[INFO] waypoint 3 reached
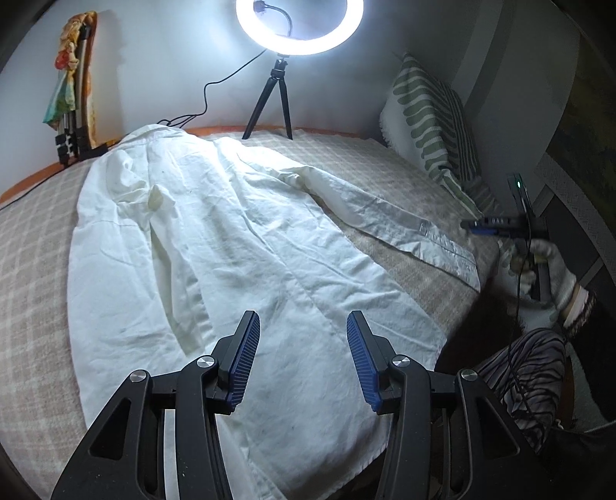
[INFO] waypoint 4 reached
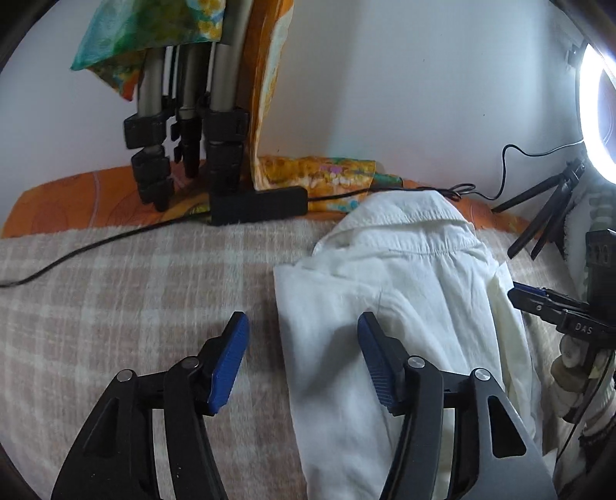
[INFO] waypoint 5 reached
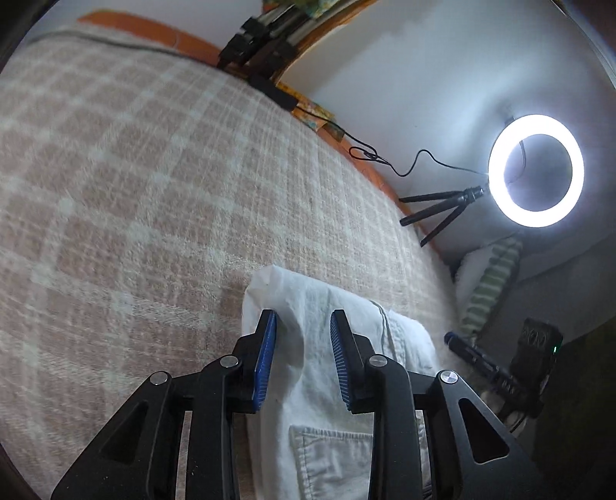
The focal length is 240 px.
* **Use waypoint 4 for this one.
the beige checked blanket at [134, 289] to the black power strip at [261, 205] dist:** 3.7 inches
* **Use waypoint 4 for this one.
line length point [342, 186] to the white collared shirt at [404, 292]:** 3.6 inches
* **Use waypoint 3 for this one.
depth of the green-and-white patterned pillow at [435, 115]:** 25.2 inches
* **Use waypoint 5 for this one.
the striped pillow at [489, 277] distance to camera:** 28.4 inches
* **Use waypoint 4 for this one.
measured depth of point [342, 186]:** 6.9 inches
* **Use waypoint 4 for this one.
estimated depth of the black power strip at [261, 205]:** 5.8 inches
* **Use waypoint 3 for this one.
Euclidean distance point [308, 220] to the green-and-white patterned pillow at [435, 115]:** 28.5 inches
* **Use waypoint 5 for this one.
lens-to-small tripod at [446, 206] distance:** 16.7 inches
